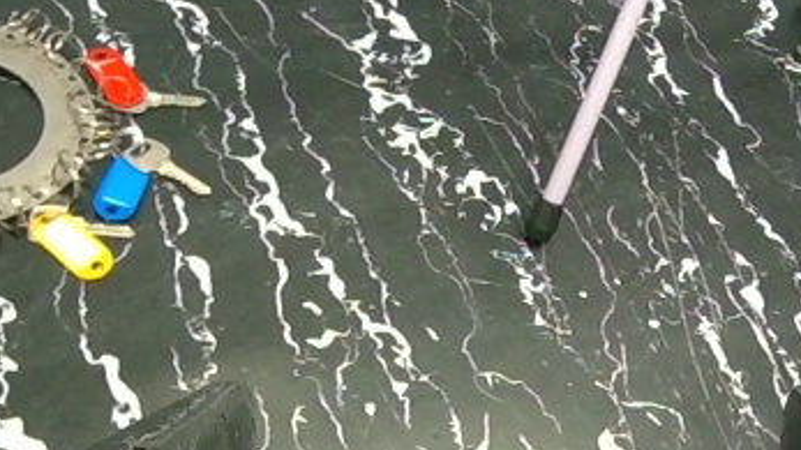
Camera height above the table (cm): 46.4
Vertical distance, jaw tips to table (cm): 33.0
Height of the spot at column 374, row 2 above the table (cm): 0.0
